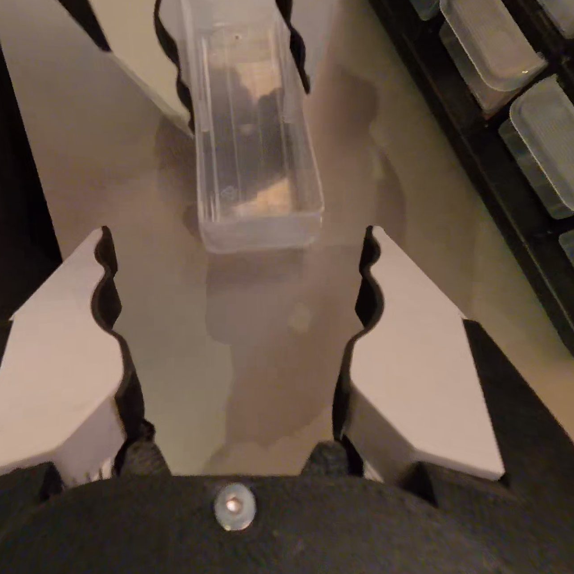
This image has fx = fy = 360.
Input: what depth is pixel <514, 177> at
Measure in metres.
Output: 0.188 metres
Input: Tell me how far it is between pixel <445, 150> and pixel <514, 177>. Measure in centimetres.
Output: 3.8 centimetres
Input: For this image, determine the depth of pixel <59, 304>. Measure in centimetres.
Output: 8.3 centimetres
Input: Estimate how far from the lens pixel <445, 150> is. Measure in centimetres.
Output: 20.8 centimetres
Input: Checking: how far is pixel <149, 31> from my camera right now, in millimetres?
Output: 117 millimetres
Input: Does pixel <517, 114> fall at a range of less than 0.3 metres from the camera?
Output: Yes
